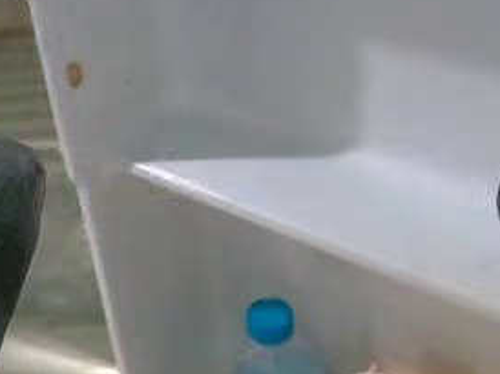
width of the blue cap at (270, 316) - 2.9 cm
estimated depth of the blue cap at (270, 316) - 46.3 cm
